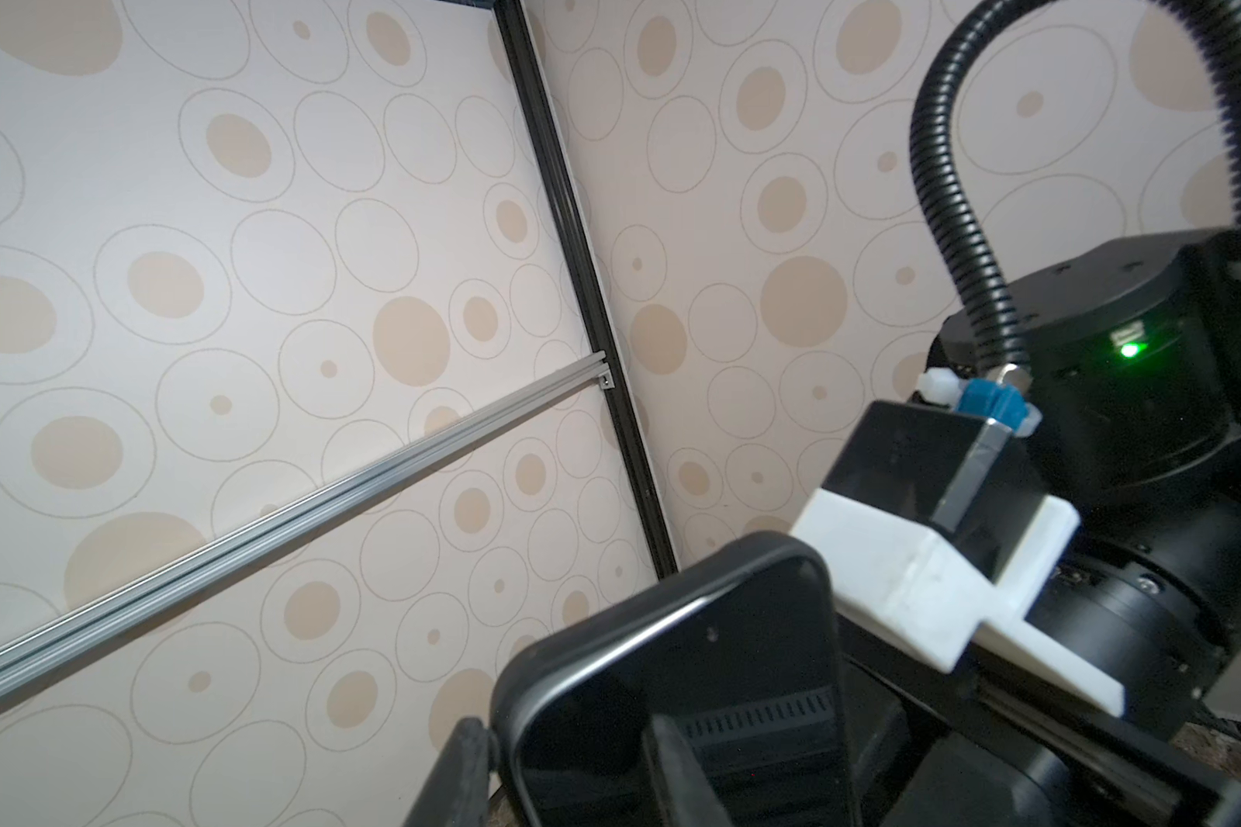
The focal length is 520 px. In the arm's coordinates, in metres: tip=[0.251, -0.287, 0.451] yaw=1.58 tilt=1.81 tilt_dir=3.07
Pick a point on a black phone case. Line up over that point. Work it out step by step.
Black phone case: pixel (727, 573)
Spot straight below the gripper: (558, 748)
Gap right in the picture ≈ 0.039 m
Gap up in the picture ≈ 0.013 m
Picture right, in the arm's axes = (cos(yaw), sin(yaw)) = (cos(1.58), sin(1.58)) = (-0.009, 1.000)
Picture up, in the arm's axes = (-sin(yaw), cos(yaw)) = (-1.000, -0.009)
Move = gap right · picture right + gap up · picture up = 0.039 · (-0.009, 1.000) + 0.013 · (-1.000, -0.009) = (-0.013, 0.039) m
New position = tip + move = (0.251, -0.287) + (-0.013, 0.039) = (0.238, -0.248) m
Length of the move = √((-0.013)² + 0.039²) = 0.041 m
Lined up to begin with (within 0.02 m)? 0.041 ≥ 0.02, so no
